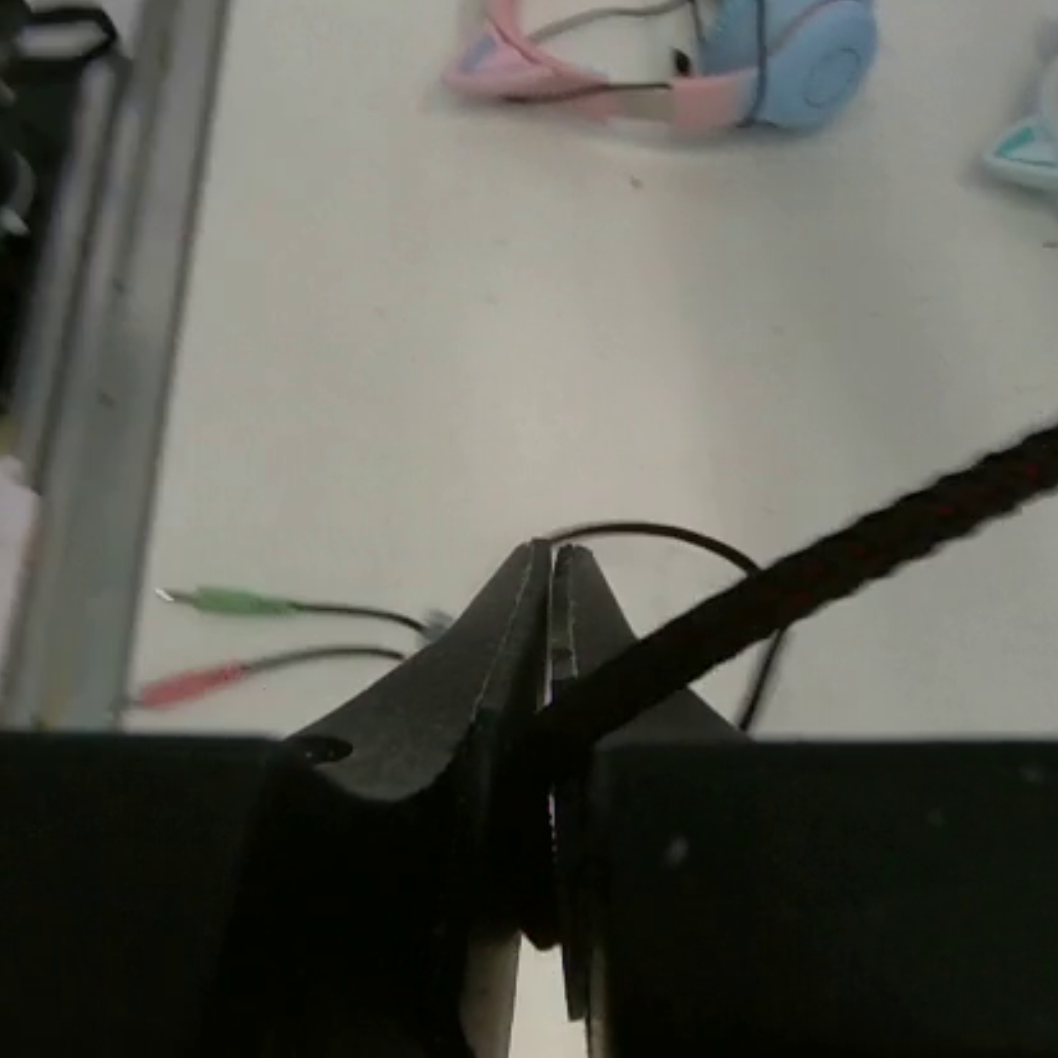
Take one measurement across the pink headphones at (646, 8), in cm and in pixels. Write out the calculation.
Actual size ≈ 19.0 cm
Endpoints: (490, 12), (873, 3)
Size in pixels = √((873 - 490)² + (12 - 3)²) = 383 px
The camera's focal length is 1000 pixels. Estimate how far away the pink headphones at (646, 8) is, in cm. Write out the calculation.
Distance = focal length × actual size / size in pixels = 1000 × 19.0 / 383 = 49.6 cm
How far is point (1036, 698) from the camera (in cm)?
38.7
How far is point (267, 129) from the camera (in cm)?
48.5
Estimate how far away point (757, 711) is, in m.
0.37
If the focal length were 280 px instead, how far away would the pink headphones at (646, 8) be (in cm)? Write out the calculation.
Distance = focal length × actual size / size in pixels = 280 × 19.0 / 383 = 13.9 cm
